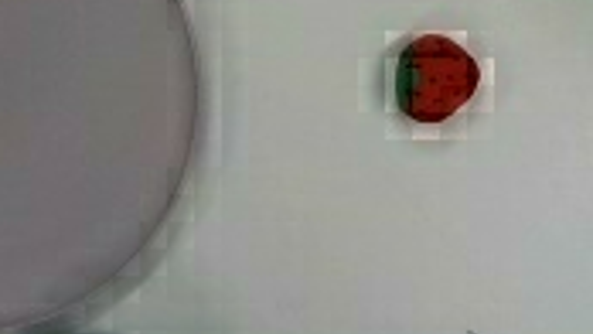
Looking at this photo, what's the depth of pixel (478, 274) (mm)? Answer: Approximately 544 millimetres.
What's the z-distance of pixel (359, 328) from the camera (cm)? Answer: About 53.5 centimetres.
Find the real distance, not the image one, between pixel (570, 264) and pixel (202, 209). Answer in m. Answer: Looks like 0.191 metres.
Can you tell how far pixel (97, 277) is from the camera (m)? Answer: It's roughly 0.520 metres from the lens.
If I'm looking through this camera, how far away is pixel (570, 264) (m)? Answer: Around 0.549 metres.
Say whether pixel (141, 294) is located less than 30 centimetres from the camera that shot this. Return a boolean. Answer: false
